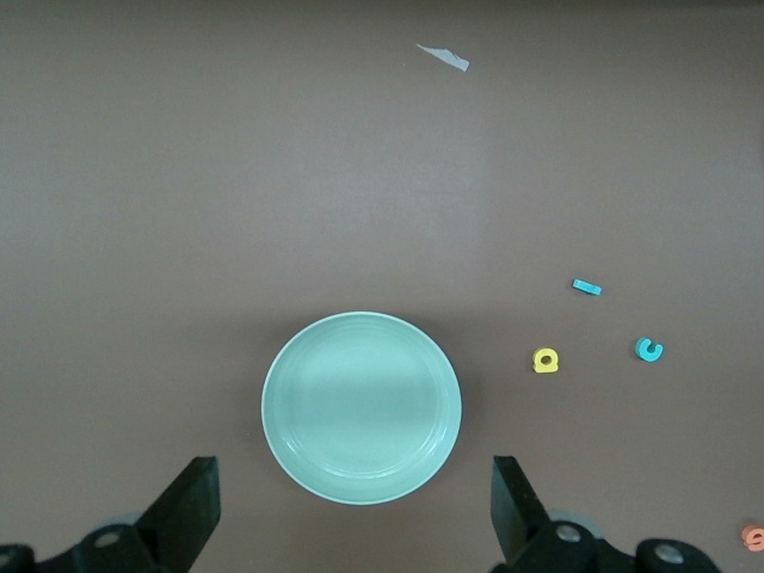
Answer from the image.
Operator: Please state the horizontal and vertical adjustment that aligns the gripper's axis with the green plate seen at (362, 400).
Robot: It's 1.4 cm to the left and 7.7 cm down.
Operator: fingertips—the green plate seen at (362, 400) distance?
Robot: The gap is 31.6 cm.
